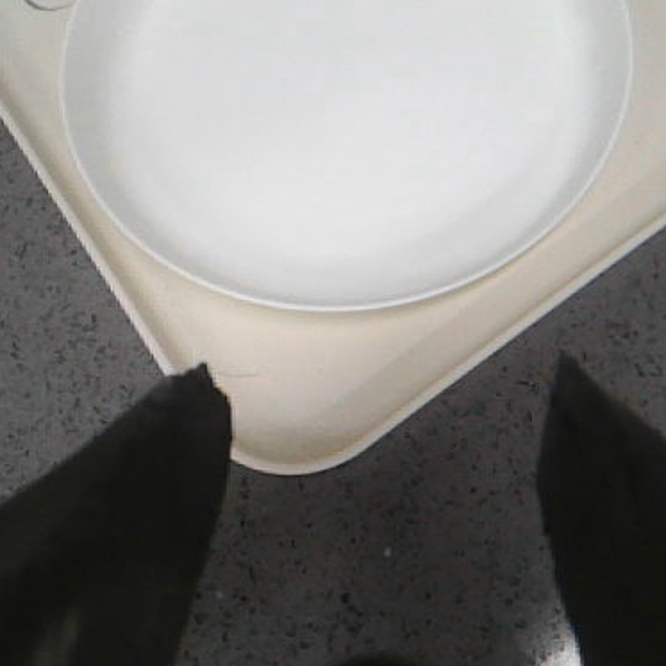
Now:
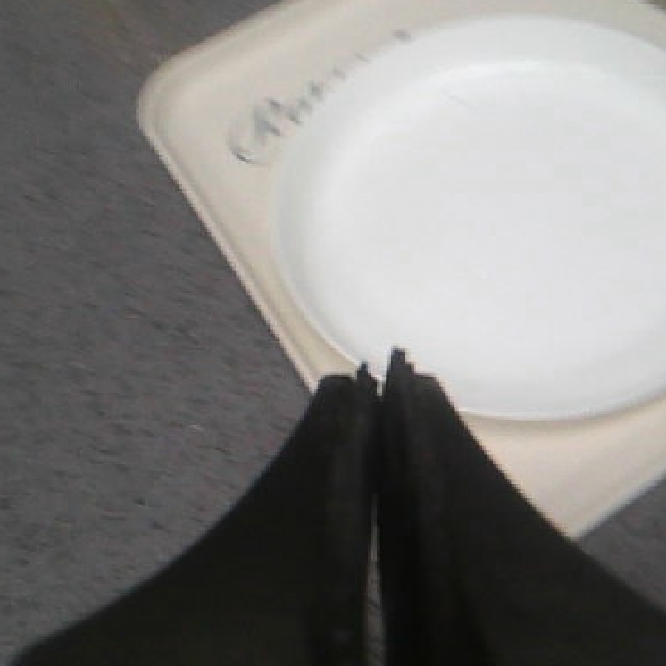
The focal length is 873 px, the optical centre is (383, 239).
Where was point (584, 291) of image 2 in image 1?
[418, 156]
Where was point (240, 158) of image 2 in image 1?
[29, 3]
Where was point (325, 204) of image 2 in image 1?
[126, 60]
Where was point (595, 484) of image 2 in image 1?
[421, 369]
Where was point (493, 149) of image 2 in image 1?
out of view
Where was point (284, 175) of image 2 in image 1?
[70, 27]
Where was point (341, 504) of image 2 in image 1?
on the gripper
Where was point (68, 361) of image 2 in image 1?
out of view
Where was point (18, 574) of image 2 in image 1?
out of view
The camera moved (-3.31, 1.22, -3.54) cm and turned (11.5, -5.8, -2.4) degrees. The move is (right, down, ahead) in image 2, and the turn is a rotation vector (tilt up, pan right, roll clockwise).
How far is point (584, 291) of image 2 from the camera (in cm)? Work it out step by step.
Same point in image 1: (418, 156)
Lens distortion: small
With the camera's turn undone = (418, 156) rotated by (-11.5, 5.8, 2.4) degrees = (507, 335)
Parallax in x = 507 - 584 = -77 px
Pixels from centre = 507 - 383 = 124 px
Depth = (focal length × move right - pixels from centre × move ahead) / parallax = (873 × (-3.31) - 124 × (-3.54)) / (-77) = (-2889.63 - (-438.96)) / (-77) = -2450.67 / (-77) = 31.8 cm
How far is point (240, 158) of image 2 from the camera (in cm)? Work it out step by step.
Same point in image 1: (29, 3)
Lens distortion: small
With the camera's turn undone = (29, 3) rotated by (-11.5, 5.8, 2.4) degrees = (144, 177)
Parallax in x = 144 - 240 = -96 px
Pixels from centre = 144 - 383 = -239 px
Depth = (focal length × move right - pixels from centre × move ahead) / parallax = (873 × (-3.31) - (-239) × (-3.54)) / (-96) = (-2889.63 - 846.06) / (-96) = -3735.69 / (-96) = 38.9 cm
